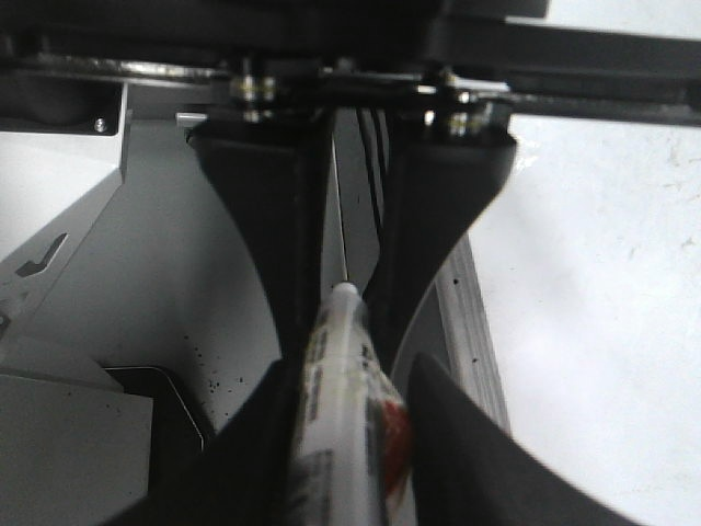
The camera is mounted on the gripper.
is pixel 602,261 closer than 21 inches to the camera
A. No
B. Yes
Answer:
B
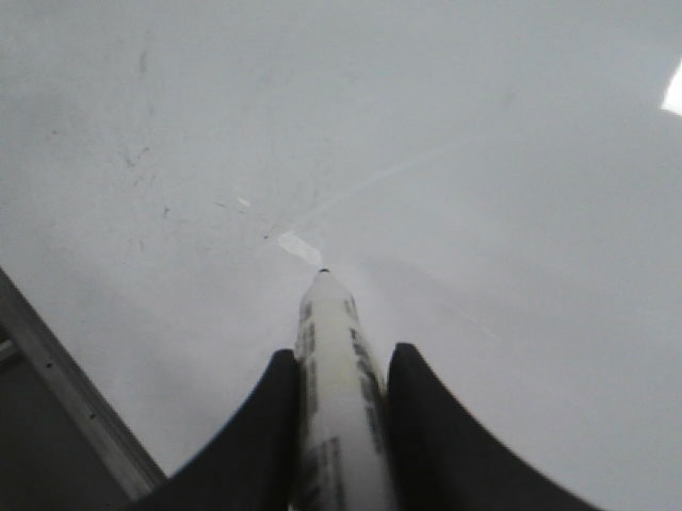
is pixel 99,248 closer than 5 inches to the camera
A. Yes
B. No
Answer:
B
